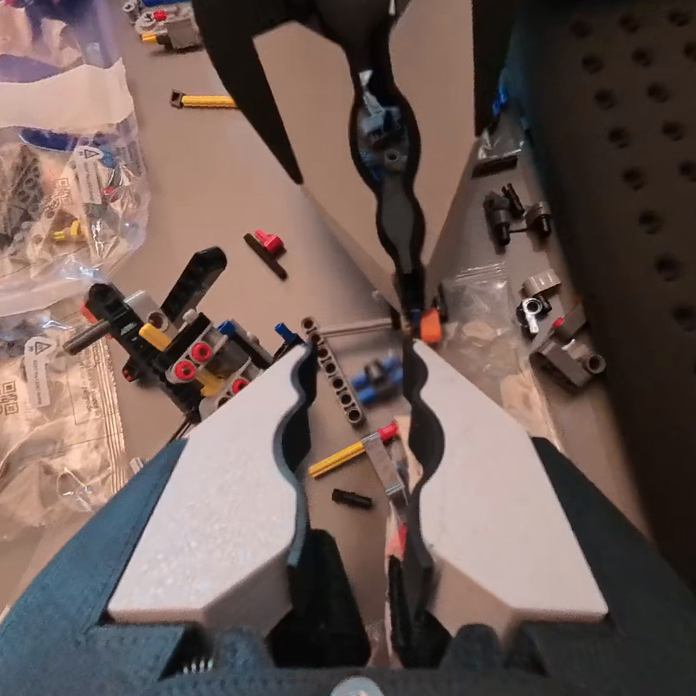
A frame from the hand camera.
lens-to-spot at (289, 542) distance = 2.7in
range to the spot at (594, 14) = 9.1in
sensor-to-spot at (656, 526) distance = 6.0in
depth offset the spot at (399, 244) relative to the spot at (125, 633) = 6.5in
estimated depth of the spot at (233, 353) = 6.1in
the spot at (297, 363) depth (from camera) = 4.7in
